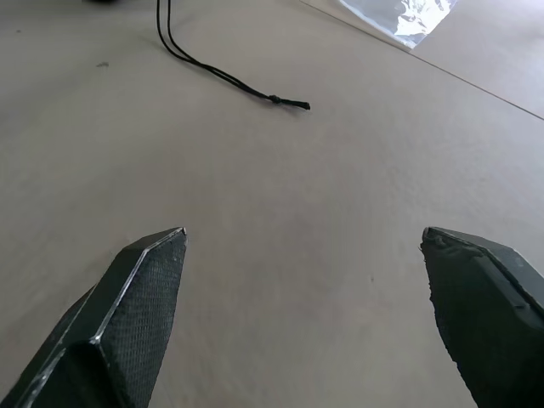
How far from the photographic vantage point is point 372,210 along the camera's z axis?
0.194 metres

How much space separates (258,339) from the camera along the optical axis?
0.463ft

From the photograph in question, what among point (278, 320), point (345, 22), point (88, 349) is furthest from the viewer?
point (345, 22)

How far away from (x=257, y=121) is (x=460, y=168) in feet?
0.456

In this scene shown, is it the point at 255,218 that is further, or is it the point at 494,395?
the point at 255,218

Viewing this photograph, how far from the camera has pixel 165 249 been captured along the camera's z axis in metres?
0.086

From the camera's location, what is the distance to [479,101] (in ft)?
0.885

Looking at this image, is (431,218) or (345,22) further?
(345,22)

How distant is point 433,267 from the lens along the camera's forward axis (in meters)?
0.094

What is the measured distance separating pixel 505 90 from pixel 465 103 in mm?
47

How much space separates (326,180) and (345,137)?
44 mm

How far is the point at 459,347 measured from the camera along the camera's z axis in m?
0.078

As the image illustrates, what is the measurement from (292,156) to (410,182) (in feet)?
0.247

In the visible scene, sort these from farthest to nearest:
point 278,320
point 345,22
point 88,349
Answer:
point 345,22
point 278,320
point 88,349

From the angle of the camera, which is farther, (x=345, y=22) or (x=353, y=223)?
(x=345, y=22)

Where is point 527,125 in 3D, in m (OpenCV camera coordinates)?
(0.201, -0.061, 0.256)

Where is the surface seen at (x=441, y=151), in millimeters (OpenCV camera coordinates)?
(120, -36, 230)

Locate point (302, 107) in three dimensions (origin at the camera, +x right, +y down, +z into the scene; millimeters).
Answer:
(25, -70, 243)

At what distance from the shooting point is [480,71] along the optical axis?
294 mm

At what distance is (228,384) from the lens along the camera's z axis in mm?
128

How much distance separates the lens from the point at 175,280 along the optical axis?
92 mm

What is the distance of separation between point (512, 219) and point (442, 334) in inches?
6.01
